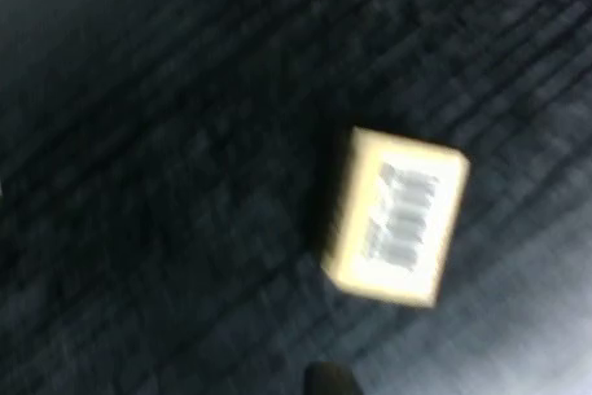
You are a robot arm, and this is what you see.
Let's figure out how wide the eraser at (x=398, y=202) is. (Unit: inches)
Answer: About 1.0in.
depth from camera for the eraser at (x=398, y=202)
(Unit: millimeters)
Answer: About 170mm.
